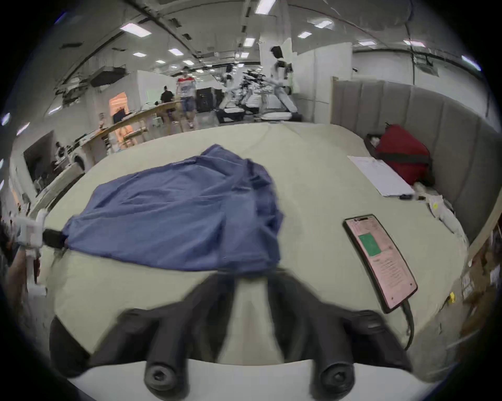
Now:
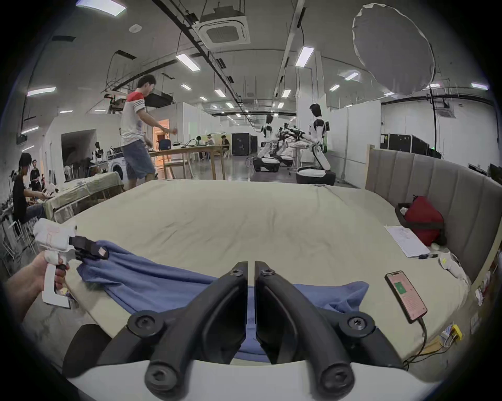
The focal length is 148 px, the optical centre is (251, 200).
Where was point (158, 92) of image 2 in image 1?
[109, 68]
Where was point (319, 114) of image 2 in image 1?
[281, 56]
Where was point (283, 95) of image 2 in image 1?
[246, 45]
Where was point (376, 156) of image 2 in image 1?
[340, 88]
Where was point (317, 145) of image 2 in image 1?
[279, 87]
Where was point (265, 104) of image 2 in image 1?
[228, 56]
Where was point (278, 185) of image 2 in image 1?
[225, 128]
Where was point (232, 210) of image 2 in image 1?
[161, 161]
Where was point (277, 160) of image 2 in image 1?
[241, 109]
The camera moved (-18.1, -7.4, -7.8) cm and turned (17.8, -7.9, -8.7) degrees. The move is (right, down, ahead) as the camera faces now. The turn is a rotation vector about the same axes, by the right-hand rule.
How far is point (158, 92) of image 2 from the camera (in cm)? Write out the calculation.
In image 1: (109, 68)
Lens distortion: too large to triangulate
Depth by eye: about 447.5 cm
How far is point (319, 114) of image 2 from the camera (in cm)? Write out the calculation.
In image 1: (281, 56)
Lens distortion: too large to triangulate
Depth by eye: about 211.3 cm
